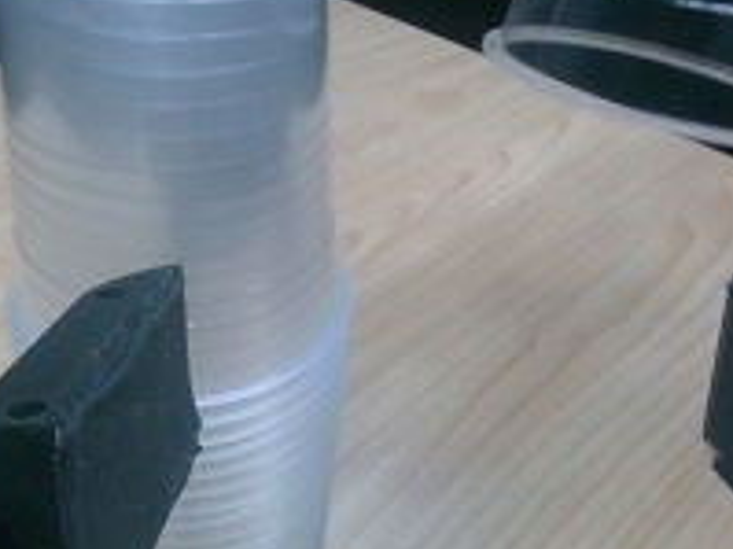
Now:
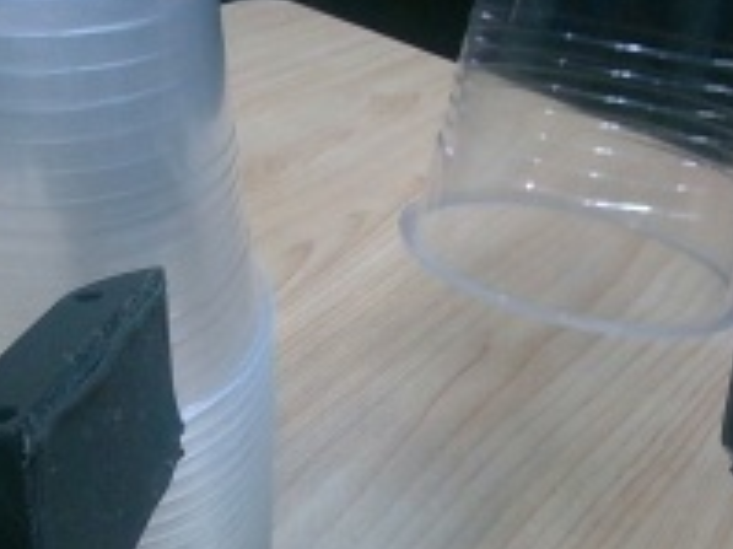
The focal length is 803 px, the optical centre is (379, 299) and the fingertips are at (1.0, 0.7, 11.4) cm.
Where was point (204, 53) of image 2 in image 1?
[310, 30]
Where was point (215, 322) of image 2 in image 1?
[299, 295]
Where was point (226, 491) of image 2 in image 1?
[292, 468]
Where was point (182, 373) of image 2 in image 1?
[261, 349]
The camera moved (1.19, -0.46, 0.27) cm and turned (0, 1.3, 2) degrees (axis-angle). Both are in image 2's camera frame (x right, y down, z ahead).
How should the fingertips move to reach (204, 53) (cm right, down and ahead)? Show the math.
Same point in image 1: (310, 30)
Lens distortion: small
Without the rotation = (310, 30) rotated by (0, -1.3, -2) degrees = (282, 32)
Disparity in x = 282 - 204 = 78 px
Pixels from centre = 282 - 379 = -97 px
Depth = (focal length · move right - pixels from centre · move ahead) / disparity = (803 · 1.19 - (-97) · 0.27) / 78 = (955.57 - (-26.19)) / 78 = 981.76 / 78 = 12.6 cm
Right of the camera = (x - centre x) · depth / focal length = (204 - 379) · 12.6 / 803 = -2.7 cm
Down from the camera = (y - centre y) · depth / focal length = (53 - 299) · 12.6 / 803 = -3.9 cm
From the fingertips = (right, down, depth) - fingertips = (-2.7, -3.9, 12.6) - (1.0, 0.7, 11.4) = (-3.7, -4.6, 1.2) cm
Between the fingers? no
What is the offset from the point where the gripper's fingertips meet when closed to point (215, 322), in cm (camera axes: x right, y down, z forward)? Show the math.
Same point in image 1: (299, 295)
Lens distortion: small
Without the rotation = (299, 295) rotated by (0, -1.3, -2) degrees = (280, 298)
Disparity in x = 280 - 215 = 65 px
Pixels from centre = 280 - 379 = -99 px
Depth = (focal length · move right - pixels from centre · move ahead) / disparity = (803 · 1.19 - (-99) · 0.27) / 65 = (955.57 - (-26.73)) / 65 = 982.3 / 65 = 15.1 cm
Right of the camera = (x - centre x) · depth / focal length = (215 - 379) · 15.1 / 803 = -3.1 cm
Down from the camera = (y - centre y) · depth / focal length = (322 - 299) · 15.1 / 803 = 0.4 cm
From the fingertips = (right, down, depth) - fingertips = (-3.1, 0.4, 15.1) - (1.0, 0.7, 11.4) = (-4.1, -0.3, 3.7) cm
Between the fingers? no
